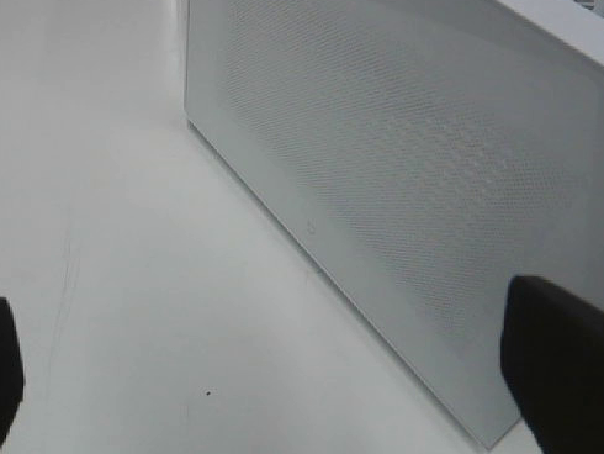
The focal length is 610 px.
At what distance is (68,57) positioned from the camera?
0.577 m

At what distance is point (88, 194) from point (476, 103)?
327 mm

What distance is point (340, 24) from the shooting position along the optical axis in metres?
0.296

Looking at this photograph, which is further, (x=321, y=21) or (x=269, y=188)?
(x=269, y=188)

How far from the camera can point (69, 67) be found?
0.568 metres

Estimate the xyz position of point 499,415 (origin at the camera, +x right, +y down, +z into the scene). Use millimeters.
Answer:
(105, 100, 343)

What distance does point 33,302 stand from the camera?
0.408m

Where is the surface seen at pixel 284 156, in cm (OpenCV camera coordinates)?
(-1.2, -4.8, 40.6)

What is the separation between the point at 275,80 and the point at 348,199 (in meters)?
0.086

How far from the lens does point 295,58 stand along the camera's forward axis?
0.342 m

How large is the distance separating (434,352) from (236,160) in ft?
0.684

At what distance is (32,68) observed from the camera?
1.843ft

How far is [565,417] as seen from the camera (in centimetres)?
10.7

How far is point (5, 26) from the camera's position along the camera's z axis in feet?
1.965

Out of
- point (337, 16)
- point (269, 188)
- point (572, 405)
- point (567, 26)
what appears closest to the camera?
point (572, 405)

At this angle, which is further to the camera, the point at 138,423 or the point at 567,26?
the point at 138,423

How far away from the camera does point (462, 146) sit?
0.879ft

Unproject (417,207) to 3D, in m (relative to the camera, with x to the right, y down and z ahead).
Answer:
(0.058, -0.010, 0.314)

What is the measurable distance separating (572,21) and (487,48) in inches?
1.19

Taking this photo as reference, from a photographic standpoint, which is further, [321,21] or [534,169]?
[321,21]

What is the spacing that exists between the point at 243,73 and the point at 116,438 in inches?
9.40

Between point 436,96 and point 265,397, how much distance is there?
8.51 inches

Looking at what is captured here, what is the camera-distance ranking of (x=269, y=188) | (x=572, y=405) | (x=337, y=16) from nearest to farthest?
(x=572, y=405), (x=337, y=16), (x=269, y=188)
